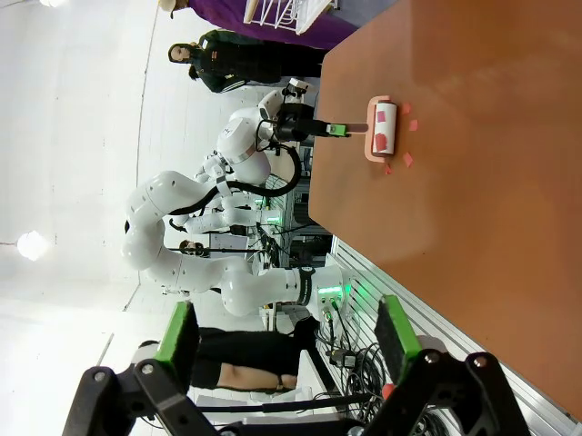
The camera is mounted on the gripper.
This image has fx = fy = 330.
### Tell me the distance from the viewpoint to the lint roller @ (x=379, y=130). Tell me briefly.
Approximately 62.9 cm.

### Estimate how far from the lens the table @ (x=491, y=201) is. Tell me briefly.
Approximately 39.0 cm.

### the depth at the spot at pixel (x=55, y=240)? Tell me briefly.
390.7 cm or so.

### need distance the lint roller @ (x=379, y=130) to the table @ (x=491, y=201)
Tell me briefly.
About 30.2 cm, straight-line.

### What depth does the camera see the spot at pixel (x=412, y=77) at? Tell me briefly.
Looks like 58.1 cm.

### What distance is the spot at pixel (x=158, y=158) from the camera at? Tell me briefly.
Somewhere near 408.5 cm.

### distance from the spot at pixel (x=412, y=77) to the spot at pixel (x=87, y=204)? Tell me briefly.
455.4 cm or so.

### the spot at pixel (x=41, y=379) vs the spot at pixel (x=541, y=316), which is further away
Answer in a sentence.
My answer is the spot at pixel (x=41, y=379).

